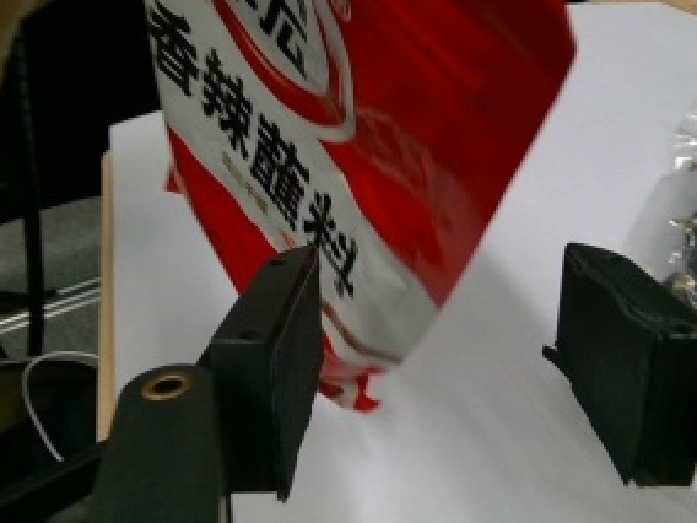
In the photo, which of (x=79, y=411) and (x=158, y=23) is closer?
(x=158, y=23)

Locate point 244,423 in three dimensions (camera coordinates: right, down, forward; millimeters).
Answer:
(-14, 22, 73)

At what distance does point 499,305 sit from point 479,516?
9.9cm

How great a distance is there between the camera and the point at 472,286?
26.6 centimetres

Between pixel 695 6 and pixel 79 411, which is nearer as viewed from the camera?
pixel 79 411

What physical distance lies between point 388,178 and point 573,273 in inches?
2.03

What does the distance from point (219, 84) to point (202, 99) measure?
1.5cm

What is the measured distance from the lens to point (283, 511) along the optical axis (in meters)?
0.21

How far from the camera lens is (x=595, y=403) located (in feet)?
0.28

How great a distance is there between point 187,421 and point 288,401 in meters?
0.02

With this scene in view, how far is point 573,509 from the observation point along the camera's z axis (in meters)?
0.18

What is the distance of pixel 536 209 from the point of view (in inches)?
11.69

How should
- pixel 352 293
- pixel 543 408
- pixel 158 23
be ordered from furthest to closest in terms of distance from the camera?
pixel 543 408 → pixel 158 23 → pixel 352 293

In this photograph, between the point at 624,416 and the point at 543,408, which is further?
the point at 543,408

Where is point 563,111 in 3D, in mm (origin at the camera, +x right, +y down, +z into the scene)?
(153, -107, 364)

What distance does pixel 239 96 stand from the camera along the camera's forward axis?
0.17m

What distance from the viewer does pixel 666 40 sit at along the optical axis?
1.353 feet

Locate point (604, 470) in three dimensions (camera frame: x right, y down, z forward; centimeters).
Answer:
(9.5, 7.7, 19.1)

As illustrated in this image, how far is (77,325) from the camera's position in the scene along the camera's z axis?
50.12 inches

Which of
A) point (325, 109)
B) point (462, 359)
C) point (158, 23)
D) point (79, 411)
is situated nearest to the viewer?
point (325, 109)

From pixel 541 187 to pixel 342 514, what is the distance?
21.2cm

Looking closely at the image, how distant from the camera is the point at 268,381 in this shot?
0.07m
